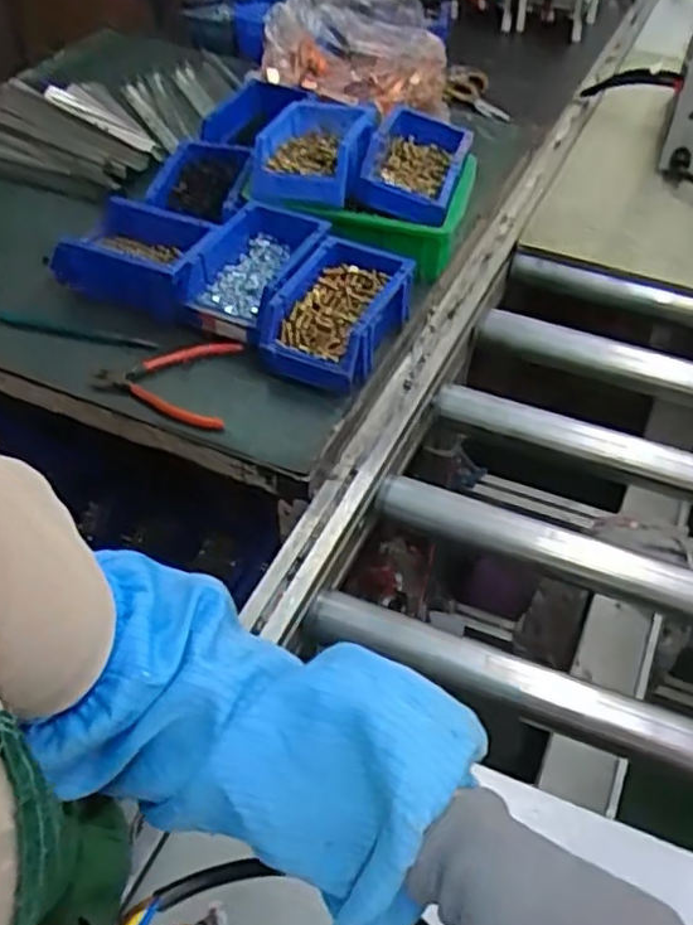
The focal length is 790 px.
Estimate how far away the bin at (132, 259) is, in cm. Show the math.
Edges: (55, 246), (185, 289)
Actual span across the line of sight ≈ 14.6 cm
Span in the image = √((185 − 55)² + (289 − 246)²) = 137 px
Distance = focal length × actual span / span in the image = 790 × 14.6 / 137 = 84.2 cm
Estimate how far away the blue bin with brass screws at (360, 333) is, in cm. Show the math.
Edges: (370, 247), (300, 384)
Actual span across the line of sight ≈ 15.9 cm
Span in the image = √((370 − 300)² + (384 − 247)²) = 154 px
Distance = focal length × actual span / span in the image = 790 × 15.9 / 154 = 81.6 cm
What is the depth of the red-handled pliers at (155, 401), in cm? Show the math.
Edges: (93, 384), (243, 350)
Actual span across the line of sight ≈ 15.3 cm
Span in the image = √((243 − 93)² + (384 − 350)²) = 154 px
Distance = focal length × actual span / span in the image = 790 × 15.3 / 154 = 78.5 cm
